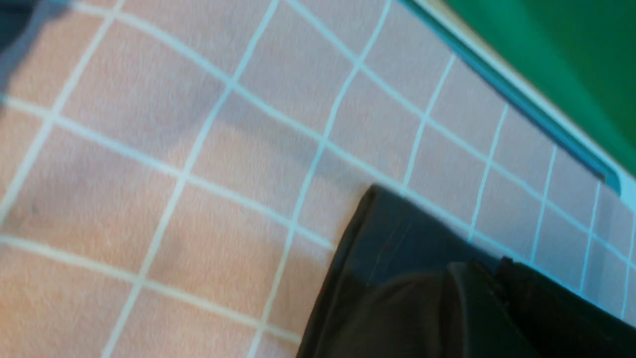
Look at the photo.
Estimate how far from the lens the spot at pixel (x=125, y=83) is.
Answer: 15.7 cm.
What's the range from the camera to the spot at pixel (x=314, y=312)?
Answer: 18.3 cm.
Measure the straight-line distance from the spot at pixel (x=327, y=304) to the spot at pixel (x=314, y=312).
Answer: 0.7 cm.
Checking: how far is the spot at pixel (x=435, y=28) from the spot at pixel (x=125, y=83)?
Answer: 15.2 cm.
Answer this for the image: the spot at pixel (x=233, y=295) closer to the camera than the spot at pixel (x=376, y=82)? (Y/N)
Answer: Y.
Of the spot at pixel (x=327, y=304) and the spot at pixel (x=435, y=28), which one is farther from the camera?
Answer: The spot at pixel (x=435, y=28).
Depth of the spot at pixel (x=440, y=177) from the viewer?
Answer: 22.1 cm.
